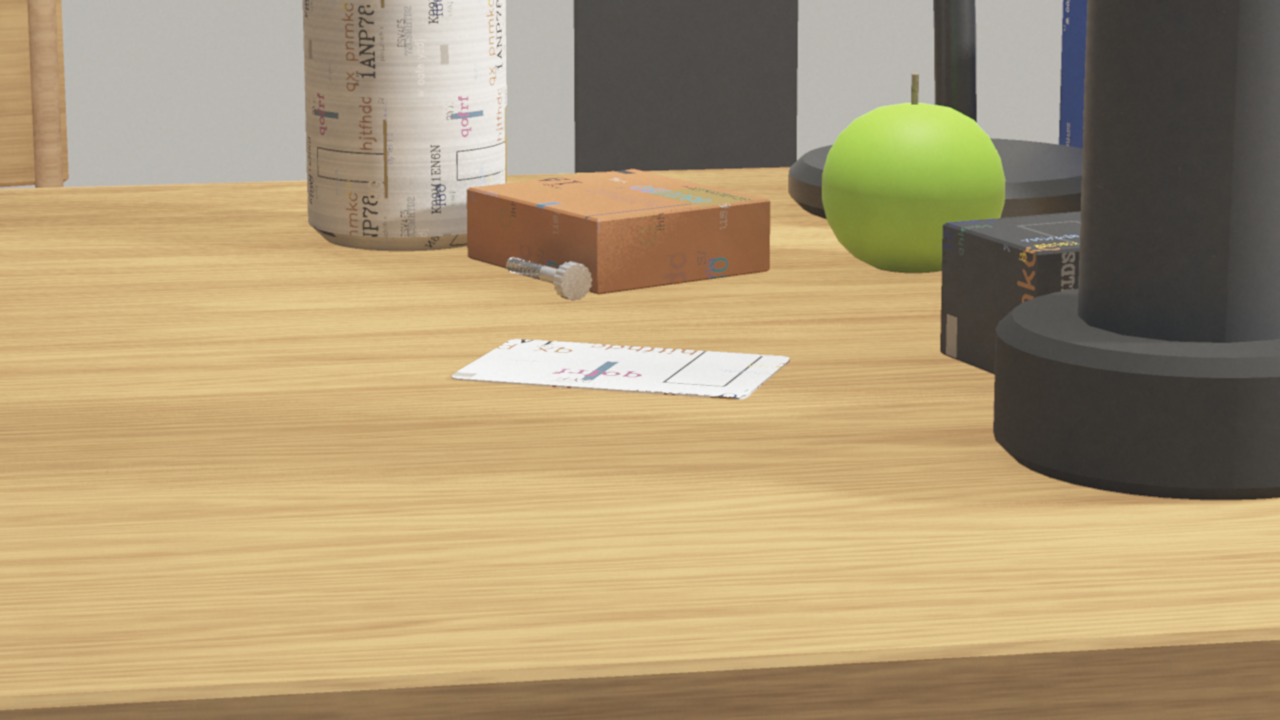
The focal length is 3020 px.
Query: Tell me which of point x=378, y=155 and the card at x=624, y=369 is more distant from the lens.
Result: point x=378, y=155
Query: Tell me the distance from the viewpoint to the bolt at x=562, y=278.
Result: approximately 95.7 cm
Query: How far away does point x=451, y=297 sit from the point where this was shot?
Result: approximately 96.7 cm
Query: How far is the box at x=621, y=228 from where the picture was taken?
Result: approximately 97.1 cm
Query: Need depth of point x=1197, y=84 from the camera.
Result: approximately 72.0 cm
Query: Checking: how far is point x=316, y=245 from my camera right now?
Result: approximately 105.8 cm
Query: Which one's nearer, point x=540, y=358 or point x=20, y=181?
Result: point x=540, y=358
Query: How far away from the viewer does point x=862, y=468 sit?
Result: approximately 75.4 cm
